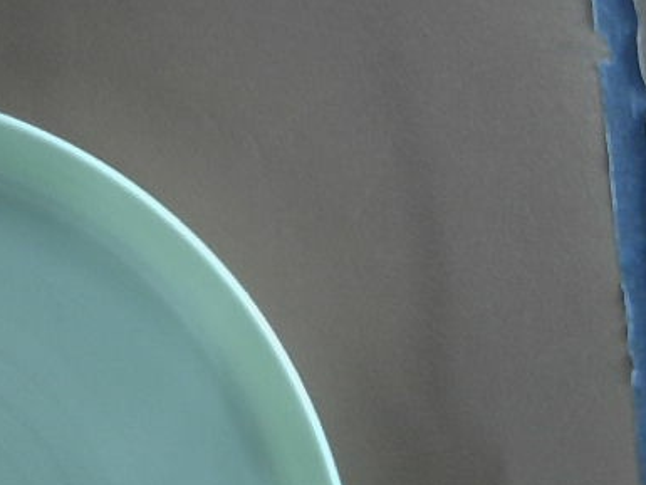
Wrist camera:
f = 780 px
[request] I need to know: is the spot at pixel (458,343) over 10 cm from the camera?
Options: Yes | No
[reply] Yes
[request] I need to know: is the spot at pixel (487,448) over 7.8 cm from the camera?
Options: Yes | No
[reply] Yes
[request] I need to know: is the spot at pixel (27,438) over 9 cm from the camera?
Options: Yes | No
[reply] Yes
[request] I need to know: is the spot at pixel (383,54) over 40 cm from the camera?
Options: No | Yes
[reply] No
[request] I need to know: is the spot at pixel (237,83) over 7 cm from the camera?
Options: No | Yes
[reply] Yes
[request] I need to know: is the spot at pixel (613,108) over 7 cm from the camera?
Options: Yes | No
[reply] Yes
